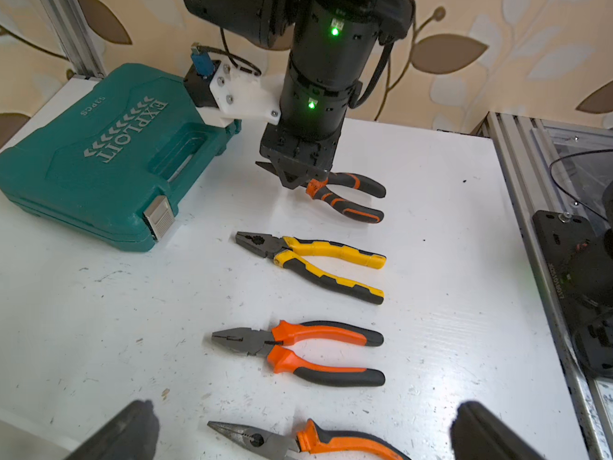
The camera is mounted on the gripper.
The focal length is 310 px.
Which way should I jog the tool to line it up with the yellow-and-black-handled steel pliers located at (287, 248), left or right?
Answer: Left.
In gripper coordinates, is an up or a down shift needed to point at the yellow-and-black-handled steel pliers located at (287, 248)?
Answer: Down.
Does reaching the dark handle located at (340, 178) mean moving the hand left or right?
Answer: Right.
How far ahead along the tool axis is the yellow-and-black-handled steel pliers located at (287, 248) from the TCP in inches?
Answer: Approx. 9.5in.
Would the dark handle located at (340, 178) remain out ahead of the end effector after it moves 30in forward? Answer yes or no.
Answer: No.
